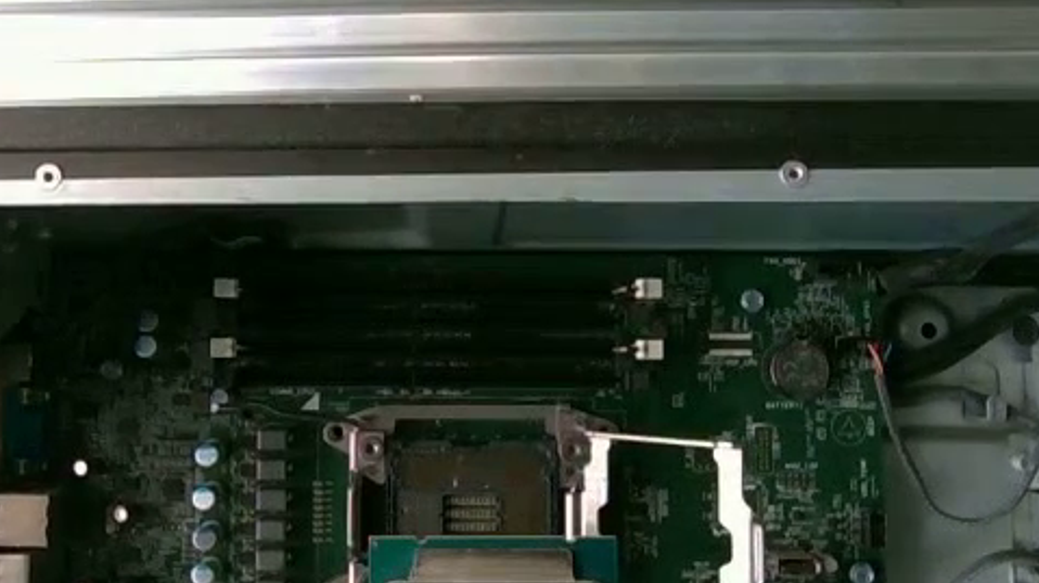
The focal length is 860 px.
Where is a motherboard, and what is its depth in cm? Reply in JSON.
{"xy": [241, 412], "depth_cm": 30.5}
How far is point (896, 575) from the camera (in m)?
0.307
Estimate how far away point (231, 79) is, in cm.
33.5
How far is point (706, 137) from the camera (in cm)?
15.6
